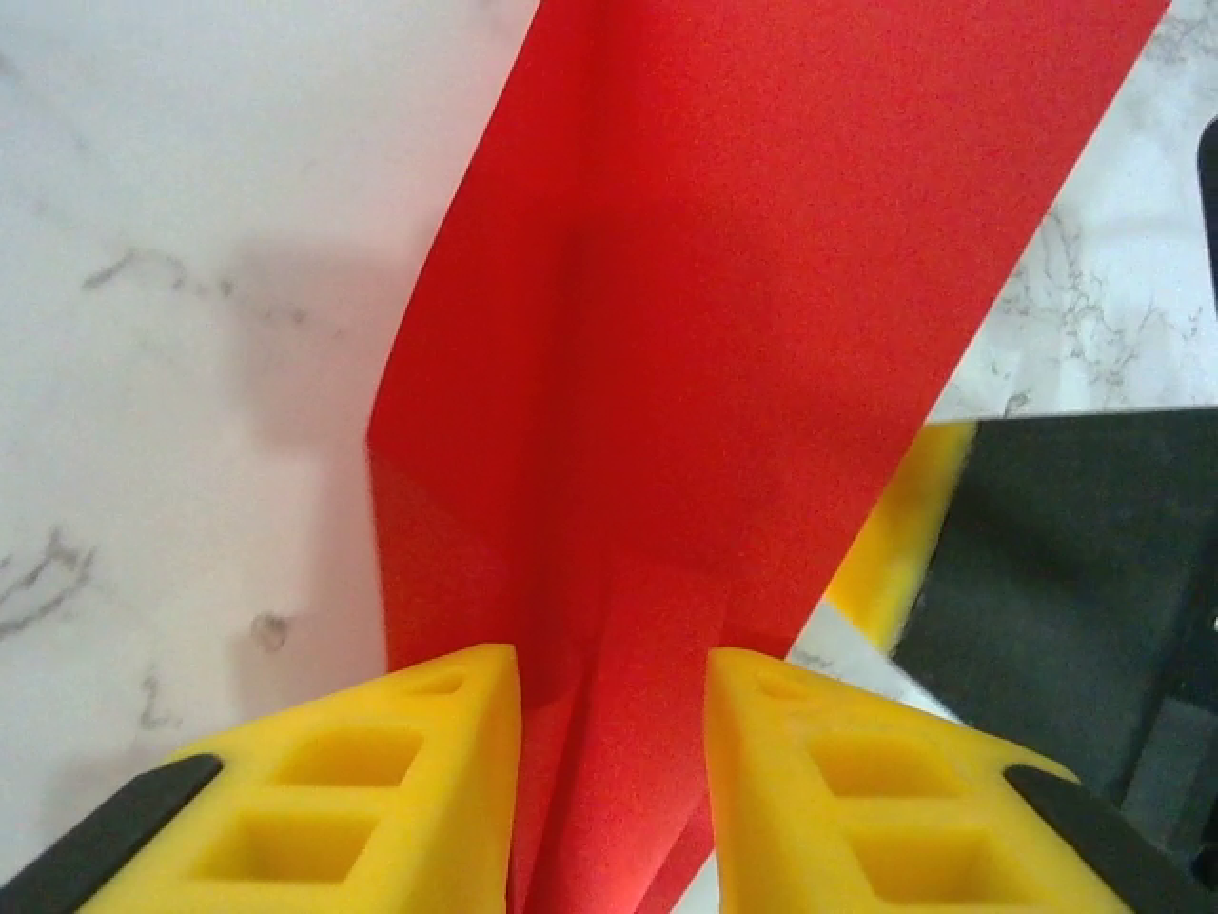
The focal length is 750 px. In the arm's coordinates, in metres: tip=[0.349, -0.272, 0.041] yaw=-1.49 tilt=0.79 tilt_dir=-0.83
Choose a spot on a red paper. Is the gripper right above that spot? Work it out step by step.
Red paper: at (716, 134)
Where the gripper would land: (524, 642)
Error right in the picture ≈ 0.013 m
Error up in the picture ≈ 0.071 m
Picture right, in the arm's axes = (cos(yaw), sin(yaw)) = (cos(-1.49), sin(-1.49)) = (0.081, -0.997)
Picture up, in the arm's axes = (-sin(yaw), cos(yaw)) = (0.997, 0.081)
Move = error right × picture right + error up × picture up = 0.013 × (0.081, -0.997) + 0.071 × (0.997, 0.081) = (0.072, -0.007) m
New position = tip + move = (0.349, -0.272) + (0.072, -0.007) = (0.421, -0.279) m
Distance to move = √(0.072² + (-0.007)²) = 0.072 m
Lined up (within 0.02 m)? 0.072 ≥ 0.02, so no
